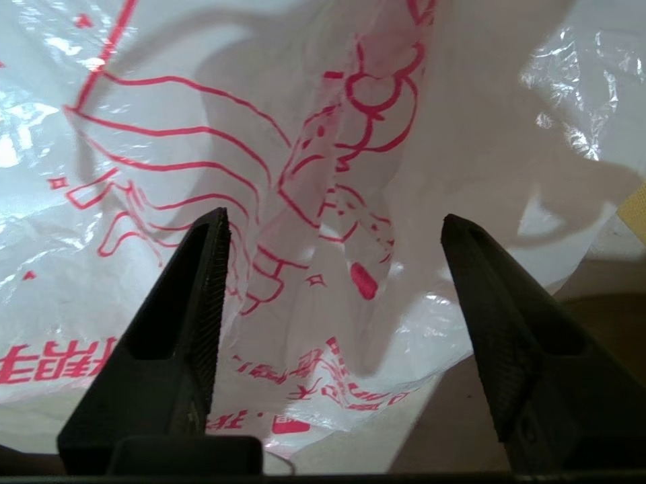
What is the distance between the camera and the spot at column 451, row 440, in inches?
Maybe 20.2 in.
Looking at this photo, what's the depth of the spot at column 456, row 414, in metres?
I'd estimate 0.487 m.
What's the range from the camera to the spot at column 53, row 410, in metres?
Its depth is about 0.400 m.
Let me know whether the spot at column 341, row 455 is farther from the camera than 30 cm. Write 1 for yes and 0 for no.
1
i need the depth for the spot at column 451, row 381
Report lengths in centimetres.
45.9 cm from the camera.
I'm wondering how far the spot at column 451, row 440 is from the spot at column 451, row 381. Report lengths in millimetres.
Looks like 105 mm.
